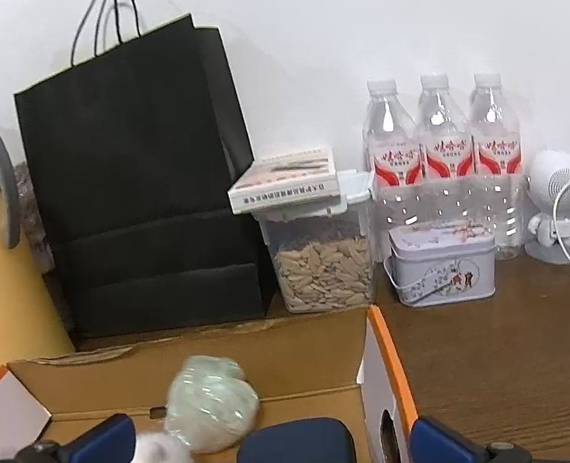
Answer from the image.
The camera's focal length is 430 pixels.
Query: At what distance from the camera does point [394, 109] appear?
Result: 18 in
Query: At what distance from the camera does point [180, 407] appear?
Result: 10 in
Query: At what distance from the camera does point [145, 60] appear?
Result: 15 in
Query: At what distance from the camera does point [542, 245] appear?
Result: 18 in
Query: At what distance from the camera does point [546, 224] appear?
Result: 18 in
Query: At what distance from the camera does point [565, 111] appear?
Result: 18 in
